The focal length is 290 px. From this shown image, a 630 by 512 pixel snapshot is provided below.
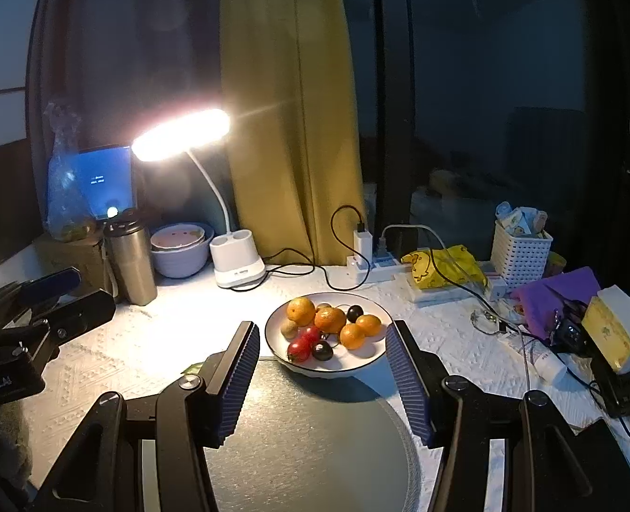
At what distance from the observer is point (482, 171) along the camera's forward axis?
57.6cm

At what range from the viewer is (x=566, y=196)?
60.0 centimetres

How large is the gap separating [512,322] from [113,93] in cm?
90.3

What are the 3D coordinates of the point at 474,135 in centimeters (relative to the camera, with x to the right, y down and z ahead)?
(35.8, -27.0, 53.8)

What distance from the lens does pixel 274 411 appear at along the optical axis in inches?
11.64

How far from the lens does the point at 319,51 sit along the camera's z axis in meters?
0.40

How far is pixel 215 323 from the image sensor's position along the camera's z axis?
445 millimetres

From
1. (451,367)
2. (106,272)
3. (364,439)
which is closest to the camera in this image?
(364,439)

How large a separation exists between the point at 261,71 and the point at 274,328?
41.0 centimetres

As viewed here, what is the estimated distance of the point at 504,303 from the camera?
0.40 meters

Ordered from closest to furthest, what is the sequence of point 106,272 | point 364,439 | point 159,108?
point 364,439 → point 106,272 → point 159,108

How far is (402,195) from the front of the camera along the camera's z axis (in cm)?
58.6

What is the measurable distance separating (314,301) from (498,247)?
0.37 metres

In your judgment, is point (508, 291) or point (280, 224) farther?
point (280, 224)

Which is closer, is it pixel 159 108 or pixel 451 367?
pixel 451 367

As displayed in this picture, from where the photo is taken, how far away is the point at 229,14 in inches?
14.06

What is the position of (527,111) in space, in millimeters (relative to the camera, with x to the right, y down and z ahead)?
(526, -356, 506)

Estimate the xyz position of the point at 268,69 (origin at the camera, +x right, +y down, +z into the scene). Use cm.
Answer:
(-7.9, -30.5, 39.9)

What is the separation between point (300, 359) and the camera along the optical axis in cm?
34.6

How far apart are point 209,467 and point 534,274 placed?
1.932ft

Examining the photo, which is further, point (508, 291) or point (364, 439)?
point (508, 291)

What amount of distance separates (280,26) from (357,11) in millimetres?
196

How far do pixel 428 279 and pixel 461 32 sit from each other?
0.54m
